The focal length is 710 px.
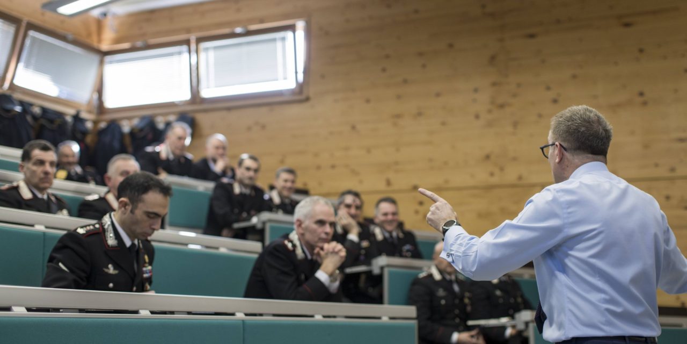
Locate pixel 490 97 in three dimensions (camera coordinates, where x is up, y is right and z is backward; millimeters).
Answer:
(733, 1448, -6973)

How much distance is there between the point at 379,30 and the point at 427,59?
653 mm

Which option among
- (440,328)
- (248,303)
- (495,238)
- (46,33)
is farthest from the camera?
(46,33)

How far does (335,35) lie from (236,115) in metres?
1.44

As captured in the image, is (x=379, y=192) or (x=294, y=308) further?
(x=379, y=192)

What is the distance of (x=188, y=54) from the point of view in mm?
8359

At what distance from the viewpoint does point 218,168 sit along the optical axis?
22.1 feet

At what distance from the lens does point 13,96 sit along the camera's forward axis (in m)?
7.41

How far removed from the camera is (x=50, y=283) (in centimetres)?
245

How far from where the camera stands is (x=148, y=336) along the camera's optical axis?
2.07 metres

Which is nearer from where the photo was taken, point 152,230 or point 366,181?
point 152,230

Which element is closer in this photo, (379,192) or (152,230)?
(152,230)

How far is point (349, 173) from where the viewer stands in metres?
7.44

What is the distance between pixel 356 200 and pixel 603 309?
405 centimetres

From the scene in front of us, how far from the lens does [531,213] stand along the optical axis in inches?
70.8

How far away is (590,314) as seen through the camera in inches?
67.8

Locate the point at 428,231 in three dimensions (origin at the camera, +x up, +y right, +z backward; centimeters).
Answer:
(-56, 80, -666)

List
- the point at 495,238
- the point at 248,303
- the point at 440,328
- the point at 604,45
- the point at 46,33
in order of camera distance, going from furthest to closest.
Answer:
the point at 46,33 → the point at 604,45 → the point at 440,328 → the point at 248,303 → the point at 495,238

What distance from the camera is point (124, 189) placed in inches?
109

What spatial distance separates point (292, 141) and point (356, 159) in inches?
31.2

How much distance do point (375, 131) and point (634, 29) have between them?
2.67 metres

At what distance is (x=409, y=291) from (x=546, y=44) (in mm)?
3379

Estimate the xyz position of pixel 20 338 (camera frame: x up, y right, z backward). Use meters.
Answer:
(-0.42, -0.81, -1.77)
